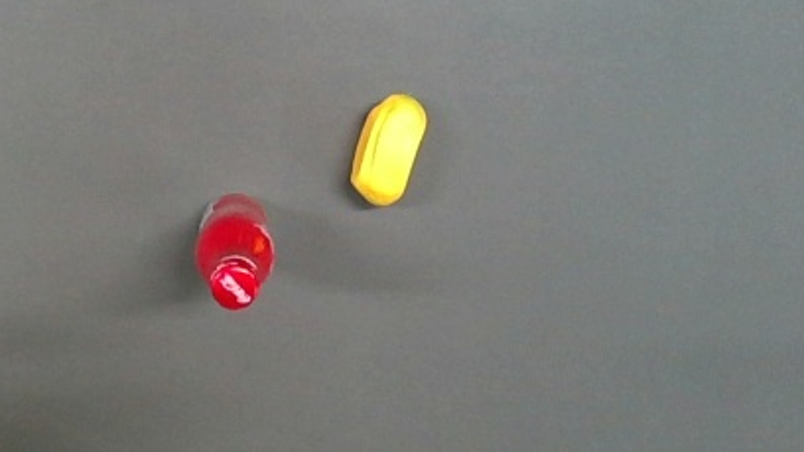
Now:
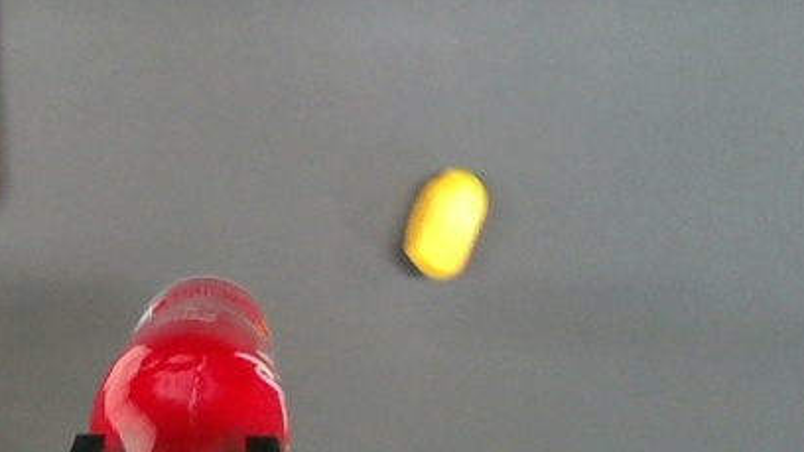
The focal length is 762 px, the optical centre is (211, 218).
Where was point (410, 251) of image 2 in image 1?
[355, 179]
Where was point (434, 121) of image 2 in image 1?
[372, 48]
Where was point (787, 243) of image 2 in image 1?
[739, 158]
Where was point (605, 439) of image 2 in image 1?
[570, 369]
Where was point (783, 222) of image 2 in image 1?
[733, 136]
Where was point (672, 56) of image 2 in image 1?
out of view
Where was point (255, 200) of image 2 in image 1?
[197, 137]
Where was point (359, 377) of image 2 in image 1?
[314, 316]
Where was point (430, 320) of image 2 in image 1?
[382, 253]
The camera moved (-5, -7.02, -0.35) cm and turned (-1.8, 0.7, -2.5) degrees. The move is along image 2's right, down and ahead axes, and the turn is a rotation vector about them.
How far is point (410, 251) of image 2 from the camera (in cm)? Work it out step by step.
Match in image 1: (355, 179)
Lens distortion: small
Without the rotation = (355, 179) rotated by (1.8, -0.7, 2.5) degrees = (348, 161)
Disparity in y = 161 - 251 = -90 px
Pixels from centre = 161 - 218 = -57 px
Depth = (focal length * move down - pixels from centre * move ahead) / disparity = (762 * (-7.02) - (-57) * (-0.35)) / (-90) = (-5349.24 - 19.95) / (-90) = -5369.19 / (-90) = 59.7 cm
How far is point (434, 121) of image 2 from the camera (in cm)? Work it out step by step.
Match in image 1: (372, 48)
Lens distortion: small
Without the rotation = (372, 48) rotated by (1.8, -0.7, 2.5) degrees = (371, 30)
Disparity in y = 30 - 121 = -91 px
Pixels from centre = 30 - 218 = -188 px
Depth = (focal length * move down - pixels from centre * move ahead) / disparity = (762 * (-7.02) - (-188) * (-0.35)) / (-91) = (-5349.24 - 65.8) / (-91) = -5415.04 / (-91) = 59.5 cm
